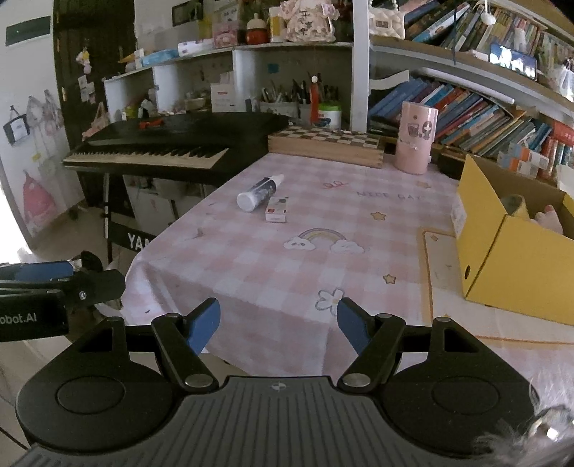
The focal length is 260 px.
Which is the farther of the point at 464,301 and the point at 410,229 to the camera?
the point at 410,229

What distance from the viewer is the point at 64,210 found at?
187.9 cm

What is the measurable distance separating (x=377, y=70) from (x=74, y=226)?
2.352m

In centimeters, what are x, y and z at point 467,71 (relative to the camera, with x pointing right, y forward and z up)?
(58.4, 54.2, 51.1)

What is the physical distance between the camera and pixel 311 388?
0.054 m

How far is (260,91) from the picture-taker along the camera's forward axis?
936 mm

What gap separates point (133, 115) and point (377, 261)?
1.273 meters

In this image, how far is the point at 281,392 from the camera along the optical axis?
0.175ft

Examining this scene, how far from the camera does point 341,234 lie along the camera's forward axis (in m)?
0.372

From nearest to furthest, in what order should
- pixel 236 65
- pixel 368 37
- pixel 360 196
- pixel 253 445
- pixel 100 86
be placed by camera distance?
1. pixel 253 445
2. pixel 360 196
3. pixel 368 37
4. pixel 236 65
5. pixel 100 86

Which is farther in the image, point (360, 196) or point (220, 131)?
point (220, 131)

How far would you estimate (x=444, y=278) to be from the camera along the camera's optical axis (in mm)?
288

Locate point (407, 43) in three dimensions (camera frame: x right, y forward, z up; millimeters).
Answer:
(343, 504, 512)

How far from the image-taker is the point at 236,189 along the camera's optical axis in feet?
1.628

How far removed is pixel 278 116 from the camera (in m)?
0.755

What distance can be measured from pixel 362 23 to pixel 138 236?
114.3 cm

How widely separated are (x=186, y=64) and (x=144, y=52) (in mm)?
221

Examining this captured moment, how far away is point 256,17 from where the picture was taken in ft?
2.087

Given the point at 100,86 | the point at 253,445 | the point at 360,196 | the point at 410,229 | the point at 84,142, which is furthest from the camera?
the point at 100,86

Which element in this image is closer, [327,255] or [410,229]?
[327,255]

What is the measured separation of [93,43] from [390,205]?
2013 mm

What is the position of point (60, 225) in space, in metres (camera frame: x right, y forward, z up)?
(-1.915, 1.806, 0.113)

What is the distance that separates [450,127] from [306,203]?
57.3 centimetres
